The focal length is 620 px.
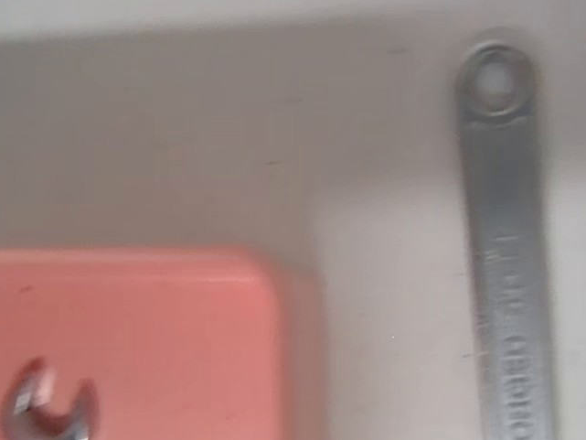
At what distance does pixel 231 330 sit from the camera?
8.56 inches

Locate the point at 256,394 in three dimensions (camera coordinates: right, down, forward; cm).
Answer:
(-1.2, 5.8, 21.5)

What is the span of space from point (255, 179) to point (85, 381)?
93mm

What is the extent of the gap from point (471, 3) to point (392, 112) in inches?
1.65

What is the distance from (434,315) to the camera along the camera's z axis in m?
0.205

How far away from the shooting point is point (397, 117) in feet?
0.688

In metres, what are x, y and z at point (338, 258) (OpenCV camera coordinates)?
(0.017, 0.013, 0.212)

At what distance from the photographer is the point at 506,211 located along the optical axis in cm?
20.1

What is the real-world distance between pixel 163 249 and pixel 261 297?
39mm

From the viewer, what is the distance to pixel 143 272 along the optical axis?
22.5 centimetres

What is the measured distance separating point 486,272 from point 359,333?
0.156 ft

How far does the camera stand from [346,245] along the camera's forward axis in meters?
0.212

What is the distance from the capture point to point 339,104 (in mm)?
214

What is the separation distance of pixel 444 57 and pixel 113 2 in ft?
0.387

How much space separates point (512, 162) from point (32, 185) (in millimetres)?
171

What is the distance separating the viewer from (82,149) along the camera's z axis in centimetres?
23.4

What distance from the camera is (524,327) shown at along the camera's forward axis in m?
0.198

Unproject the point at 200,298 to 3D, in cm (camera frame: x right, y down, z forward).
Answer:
(-3.1, 2.7, 22.0)
